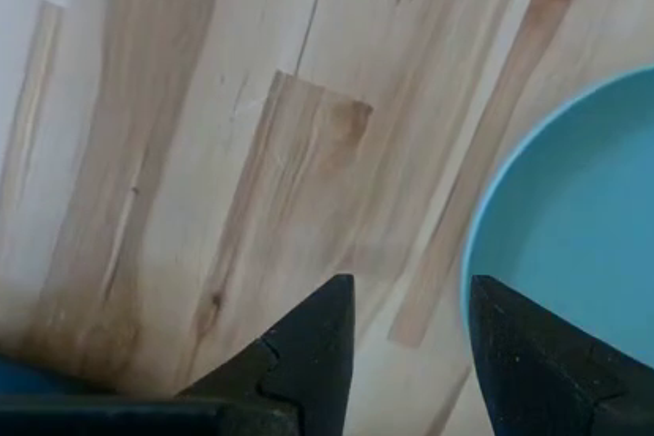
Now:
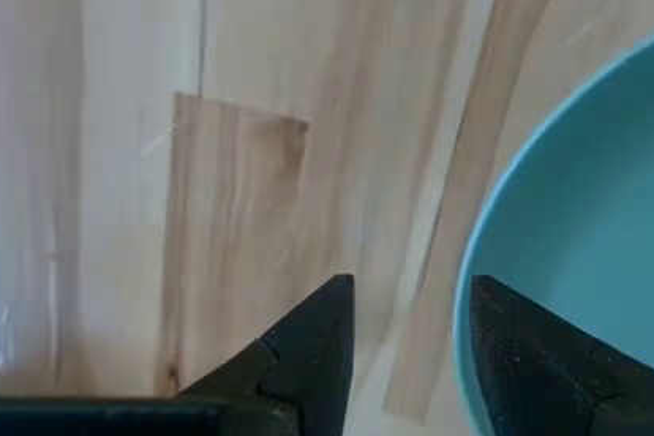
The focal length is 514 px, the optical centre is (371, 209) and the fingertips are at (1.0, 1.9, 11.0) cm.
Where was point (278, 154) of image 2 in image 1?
[346, 127]
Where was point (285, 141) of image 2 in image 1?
[353, 119]
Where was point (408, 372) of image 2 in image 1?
[413, 304]
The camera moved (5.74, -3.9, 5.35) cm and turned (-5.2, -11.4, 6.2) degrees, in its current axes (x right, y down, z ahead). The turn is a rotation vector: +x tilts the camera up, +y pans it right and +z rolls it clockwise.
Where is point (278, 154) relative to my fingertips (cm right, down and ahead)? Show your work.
Match in image 1: (346, 127)
Lens distortion: small
Without the rotation = (346, 127) rotated by (5.2, 11.4, -6.2) degrees = (438, 75)
Parallax in x = 438 - 278 = 160 px
Pixels from centre = 438 - 371 = 67 px
Depth = (focal length · move right - pixels from centre · move ahead) / parallax = (514 · 5.74 - 67 · 5.35) / 160 = (2950.36 - 358.45) / 160 = 2591.91 / 160 = 16.2 cm
Right of the camera = (x - centre x) · depth / focal length = (278 - 371) · 16.2 / 514 = -2.9 cm
Down from the camera = (y - centre y) · depth / focal length = (154 - 209) · 16.2 / 514 = -1.7 cm
From the fingertips = (right, down, depth) - fingertips = (-2.9, -1.7, 16.2) - (1.0, 1.9, 11.0) = (-3.9, -3.6, 5.2) cm
Is that point where the fingertips would close? no
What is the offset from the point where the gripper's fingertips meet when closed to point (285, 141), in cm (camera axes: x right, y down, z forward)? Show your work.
Match in image 1: (353, 119)
Lens distortion: small
Without the rotation = (353, 119) rotated by (5.2, 11.4, -6.2) degrees = (444, 66)
Parallax in x = 444 - 285 = 159 px
Pixels from centre = 444 - 371 = 73 px
Depth = (focal length · move right - pixels from centre · move ahead) / parallax = (514 · 5.74 - 73 · 5.35) / 159 = (2950.36 - 390.55) / 159 = 2559.81 / 159 = 16.1 cm
Right of the camera = (x - centre x) · depth / focal length = (285 - 371) · 16.1 / 514 = -2.7 cm
Down from the camera = (y - centre y) · depth / focal length = (141 - 209) · 16.1 / 514 = -2.1 cm
From the fingertips = (right, down, depth) - fingertips = (-2.7, -2.1, 16.1) - (1.0, 1.9, 11.0) = (-3.7, -4.0, 5.1) cm
Is that point where the fingertips would close? no
